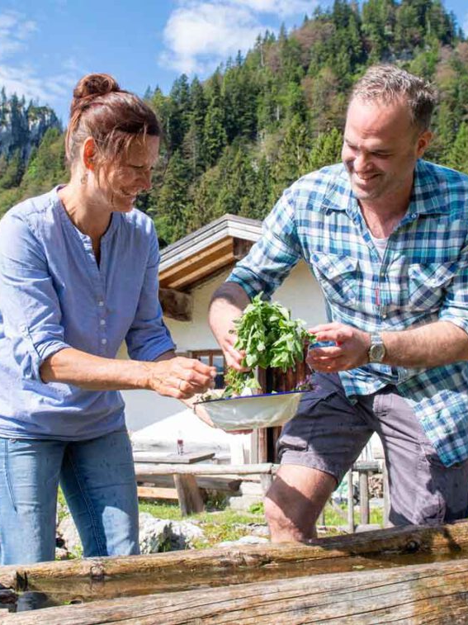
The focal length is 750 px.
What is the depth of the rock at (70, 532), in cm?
716.4
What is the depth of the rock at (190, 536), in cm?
737.7
